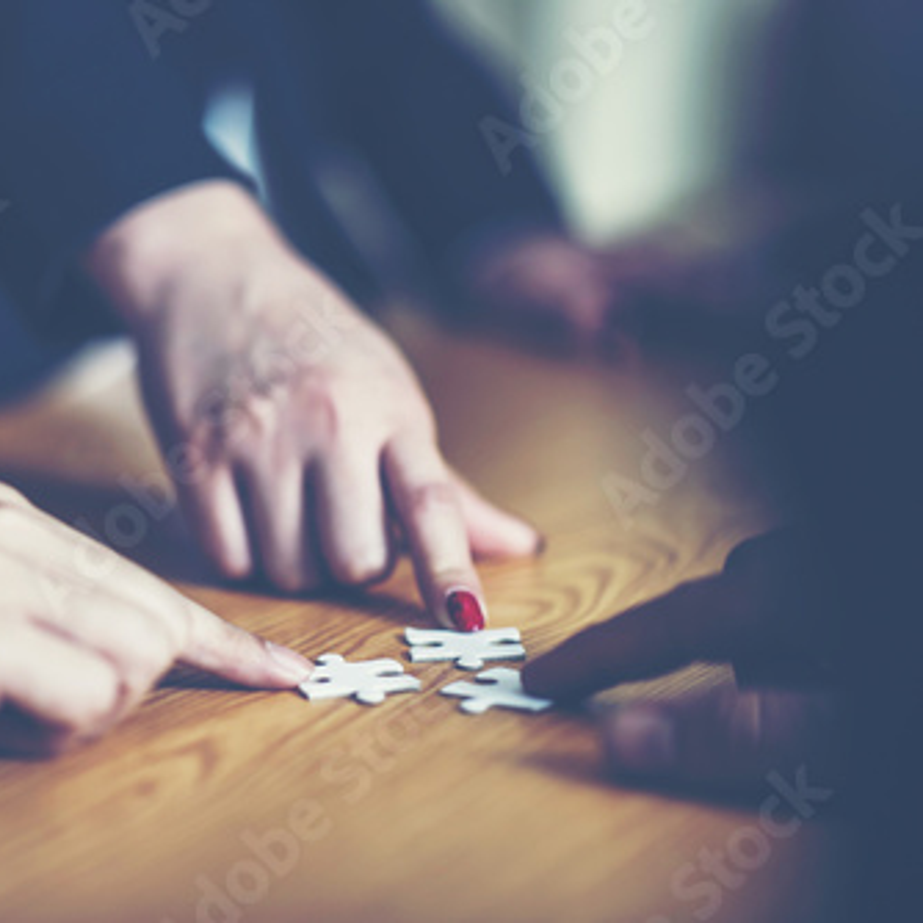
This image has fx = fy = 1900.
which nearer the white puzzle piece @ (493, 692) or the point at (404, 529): The white puzzle piece @ (493, 692)
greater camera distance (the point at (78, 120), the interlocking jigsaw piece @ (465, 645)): The point at (78, 120)
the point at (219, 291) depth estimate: 21 inches
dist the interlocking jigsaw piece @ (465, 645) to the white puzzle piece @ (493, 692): 1 inch
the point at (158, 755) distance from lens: 15 inches
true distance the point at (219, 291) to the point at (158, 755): 7 inches
